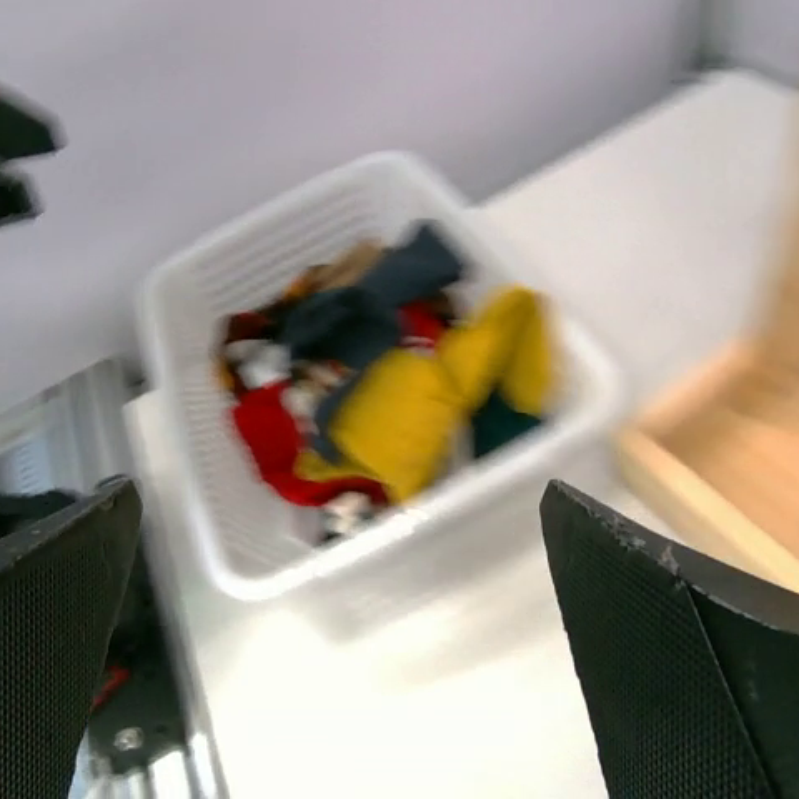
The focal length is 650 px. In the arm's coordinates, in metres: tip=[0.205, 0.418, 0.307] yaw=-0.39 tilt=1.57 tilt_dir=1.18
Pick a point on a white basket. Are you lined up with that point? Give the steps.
White basket: pixel (248, 531)
Spot straight below the gripper: (493, 760)
Error right in the picture ~ -0.138 m
Error up in the picture ~ 0.137 m
Picture right, in the arm's axes = (cos(yaw), sin(yaw)) = (cos(-0.39), sin(-0.39)) = (0.925, -0.380)
Picture up, in the arm's axes = (-sin(yaw), cos(yaw)) = (0.380, 0.925)
Move = error right * picture right + error up * picture up = -0.138 * (0.925, -0.380) + 0.137 * (0.380, 0.925) = (-0.076, 0.179) m
Goal = tip + move = (0.205, 0.418) + (-0.076, 0.179) = (0.129, 0.597) m
Length of the move = sqrt((-0.076)**2 + 0.179**2) = 0.194 m
Lined up (within 0.02 m)? 0.194 >= 0.02, so no
